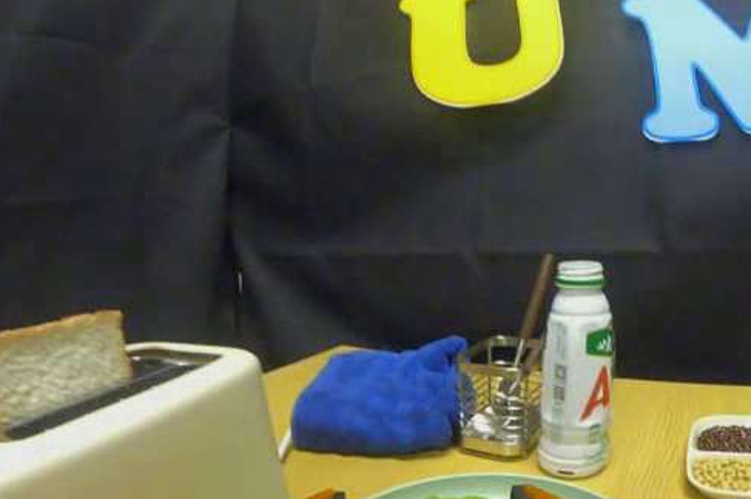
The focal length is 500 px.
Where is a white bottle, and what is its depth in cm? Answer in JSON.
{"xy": [575, 371], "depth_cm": 37.9}
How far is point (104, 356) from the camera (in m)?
0.243
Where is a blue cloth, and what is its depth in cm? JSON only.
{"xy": [380, 398], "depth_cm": 47.7}
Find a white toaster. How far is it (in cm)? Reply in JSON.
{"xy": [85, 478], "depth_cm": 15.4}
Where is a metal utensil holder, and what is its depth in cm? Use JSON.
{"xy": [501, 395], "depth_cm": 45.0}
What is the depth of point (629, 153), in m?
0.662
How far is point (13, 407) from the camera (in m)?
0.184
